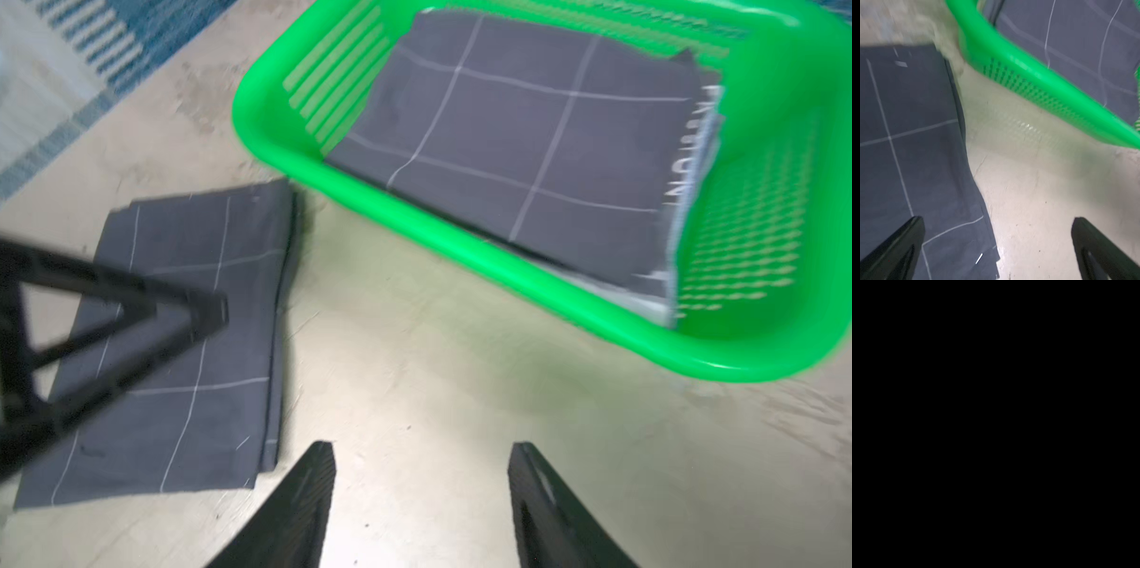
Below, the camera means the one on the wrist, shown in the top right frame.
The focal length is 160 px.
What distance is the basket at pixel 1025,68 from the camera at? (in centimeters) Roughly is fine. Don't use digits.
Ten centimetres.
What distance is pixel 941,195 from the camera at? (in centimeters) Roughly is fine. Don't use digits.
Sixteen centimetres.
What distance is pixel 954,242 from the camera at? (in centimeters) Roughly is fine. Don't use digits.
Sixteen centimetres.
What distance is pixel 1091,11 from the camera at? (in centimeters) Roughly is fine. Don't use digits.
Nineteen centimetres.
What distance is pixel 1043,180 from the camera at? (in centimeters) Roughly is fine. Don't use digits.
Twenty-two centimetres.
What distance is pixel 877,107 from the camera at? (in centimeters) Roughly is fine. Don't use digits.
Fourteen centimetres.
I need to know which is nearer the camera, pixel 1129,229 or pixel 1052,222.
Pixel 1052,222.
